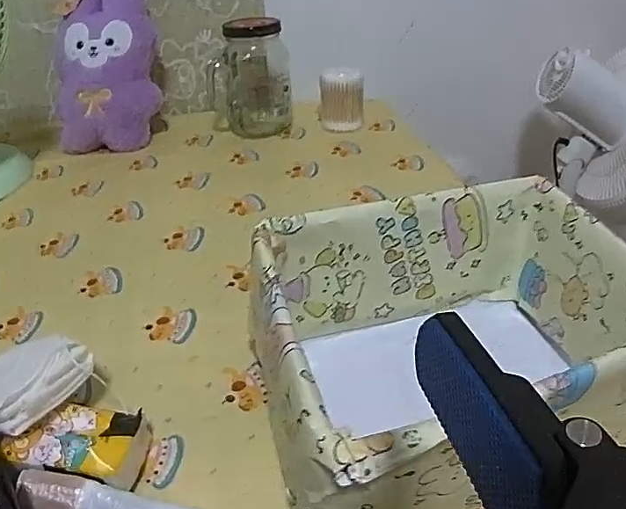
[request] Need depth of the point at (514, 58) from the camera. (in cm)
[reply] Somewhere near 80.8 centimetres.
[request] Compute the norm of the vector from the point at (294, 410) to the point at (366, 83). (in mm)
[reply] Just about 661 millimetres.
